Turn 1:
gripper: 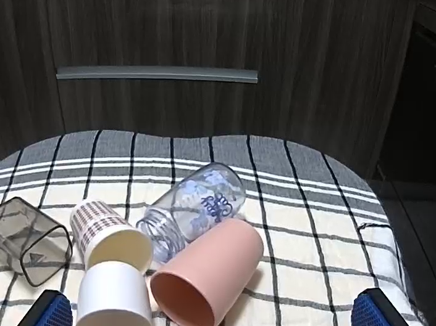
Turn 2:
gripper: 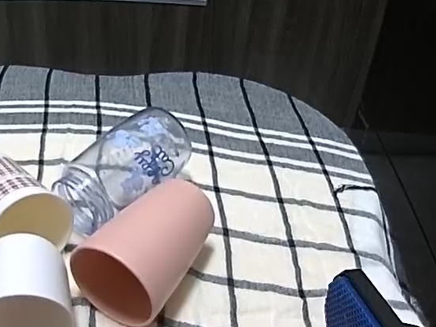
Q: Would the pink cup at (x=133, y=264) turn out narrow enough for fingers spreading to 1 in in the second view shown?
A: No
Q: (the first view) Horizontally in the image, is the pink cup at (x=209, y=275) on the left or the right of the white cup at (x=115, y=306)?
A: right
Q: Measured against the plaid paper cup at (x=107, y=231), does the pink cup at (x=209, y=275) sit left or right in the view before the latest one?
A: right
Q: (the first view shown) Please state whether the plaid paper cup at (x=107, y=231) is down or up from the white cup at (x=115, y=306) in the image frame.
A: up
